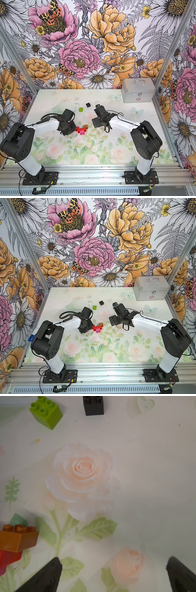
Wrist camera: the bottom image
**I want to know the distance between the gripper fingertips and the orange-brown brick at pixel x=14, y=540. In cm, please. Tell me briefly.**
From the end effector fingertips to the orange-brown brick at pixel x=14, y=540 it is 12.2 centimetres.

